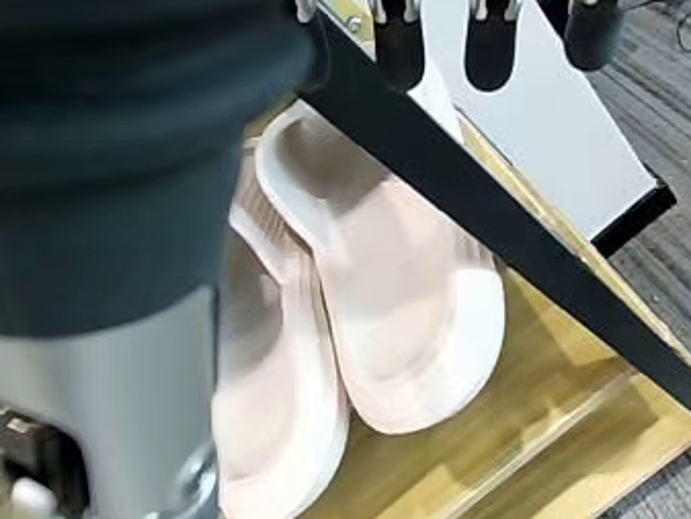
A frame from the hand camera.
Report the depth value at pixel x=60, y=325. 0.063 metres
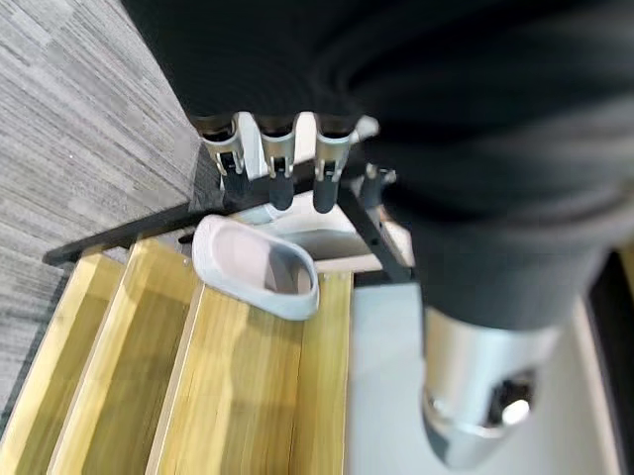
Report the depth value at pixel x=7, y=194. 0.547 metres
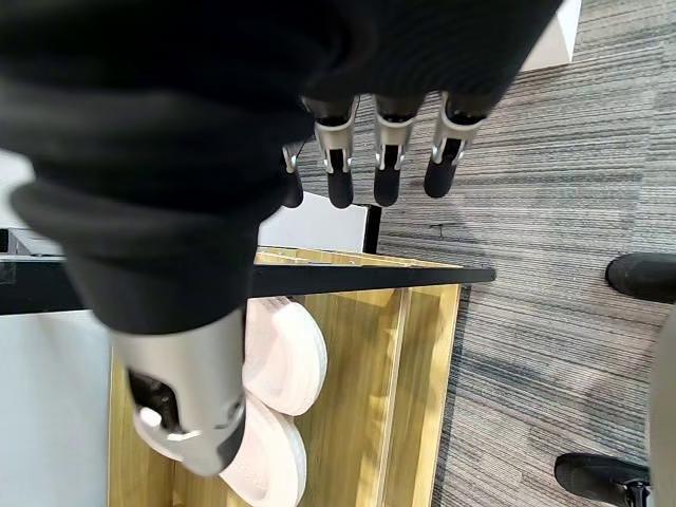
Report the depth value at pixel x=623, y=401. 0.499 metres
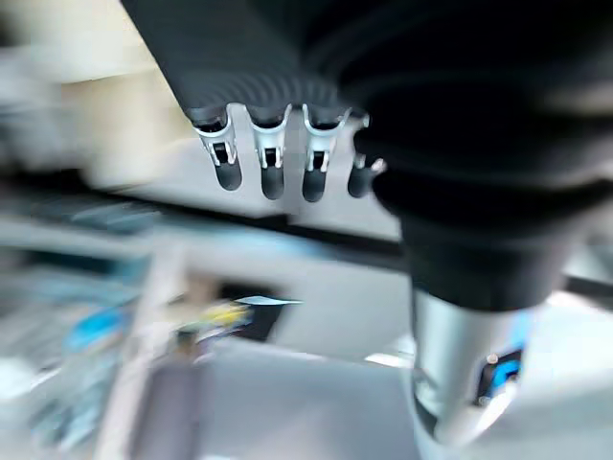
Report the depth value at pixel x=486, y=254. 0.075 metres
